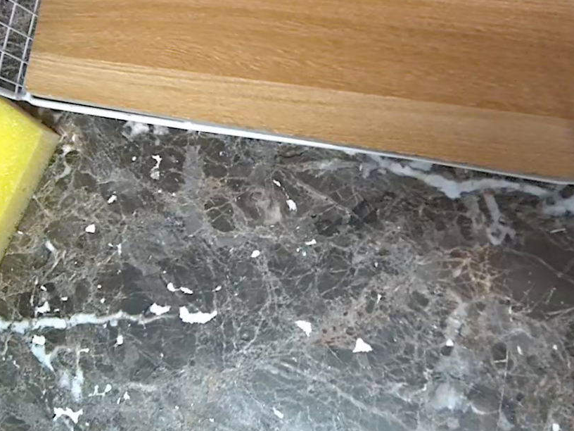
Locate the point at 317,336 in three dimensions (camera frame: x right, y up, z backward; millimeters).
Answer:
(15, -53, -223)

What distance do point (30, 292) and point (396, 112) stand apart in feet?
0.74

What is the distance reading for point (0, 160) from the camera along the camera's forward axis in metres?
0.28

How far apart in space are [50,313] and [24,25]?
16.7cm

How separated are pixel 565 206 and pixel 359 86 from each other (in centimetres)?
9.9

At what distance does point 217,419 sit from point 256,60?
0.540 feet

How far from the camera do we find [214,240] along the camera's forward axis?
0.804ft

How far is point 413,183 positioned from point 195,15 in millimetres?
136

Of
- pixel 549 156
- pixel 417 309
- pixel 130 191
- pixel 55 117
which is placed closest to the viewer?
pixel 549 156

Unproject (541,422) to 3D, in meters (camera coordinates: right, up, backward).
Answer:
(0.104, -0.079, -0.187)

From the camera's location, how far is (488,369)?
0.641 feet

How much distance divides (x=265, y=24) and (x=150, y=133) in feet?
0.28

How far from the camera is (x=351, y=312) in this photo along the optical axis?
0.22m

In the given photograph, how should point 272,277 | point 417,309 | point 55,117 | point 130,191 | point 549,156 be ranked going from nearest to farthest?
point 549,156
point 417,309
point 272,277
point 130,191
point 55,117

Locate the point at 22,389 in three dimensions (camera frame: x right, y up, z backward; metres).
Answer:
(-0.150, -0.092, -0.280)

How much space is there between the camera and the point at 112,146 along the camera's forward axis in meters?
0.27

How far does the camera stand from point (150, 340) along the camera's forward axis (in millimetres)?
253

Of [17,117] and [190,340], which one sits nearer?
[190,340]

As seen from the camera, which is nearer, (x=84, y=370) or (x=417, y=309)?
(x=417, y=309)

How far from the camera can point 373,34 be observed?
0.689ft

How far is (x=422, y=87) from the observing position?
20.1cm

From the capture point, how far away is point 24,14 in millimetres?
304
